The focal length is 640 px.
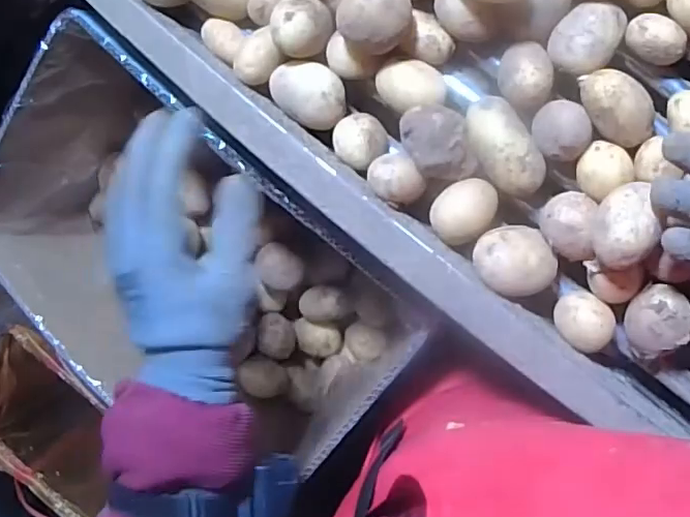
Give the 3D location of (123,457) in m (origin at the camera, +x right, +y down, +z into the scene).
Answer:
(-0.133, 0.112, 0.343)

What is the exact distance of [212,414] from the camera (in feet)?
1.14

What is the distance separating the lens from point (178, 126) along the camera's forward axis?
0.35m

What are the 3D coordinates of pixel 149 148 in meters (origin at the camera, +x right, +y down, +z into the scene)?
(-0.114, -0.061, 0.351)

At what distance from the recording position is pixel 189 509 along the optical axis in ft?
1.13

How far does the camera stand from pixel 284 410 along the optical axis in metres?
0.68

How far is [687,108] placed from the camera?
1.098 ft

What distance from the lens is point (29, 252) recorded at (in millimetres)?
590

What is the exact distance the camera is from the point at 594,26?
0.34 meters

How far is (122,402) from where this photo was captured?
13.57 inches

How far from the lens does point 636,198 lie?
12.30 inches
